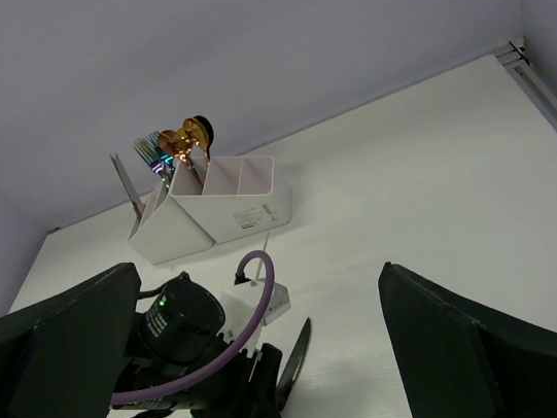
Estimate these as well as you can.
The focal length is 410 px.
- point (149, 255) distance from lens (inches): 28.5
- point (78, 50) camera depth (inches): 28.3
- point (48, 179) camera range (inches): 37.4
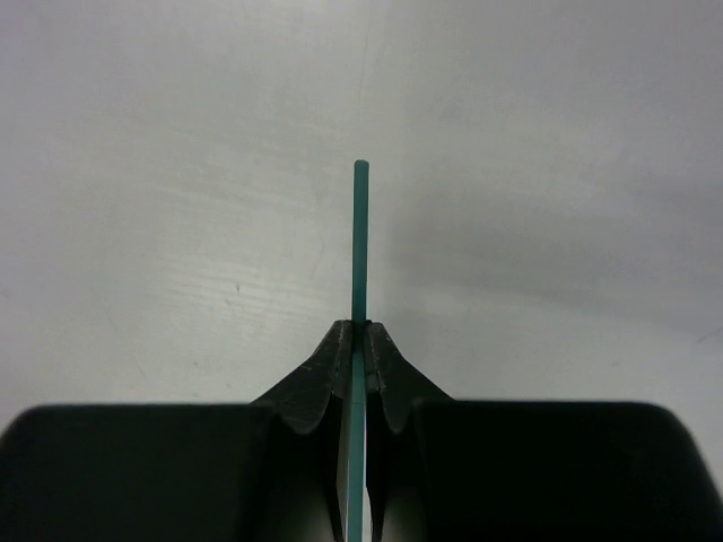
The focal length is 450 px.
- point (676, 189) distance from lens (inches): 6.7
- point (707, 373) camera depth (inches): 7.7
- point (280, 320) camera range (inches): 7.7
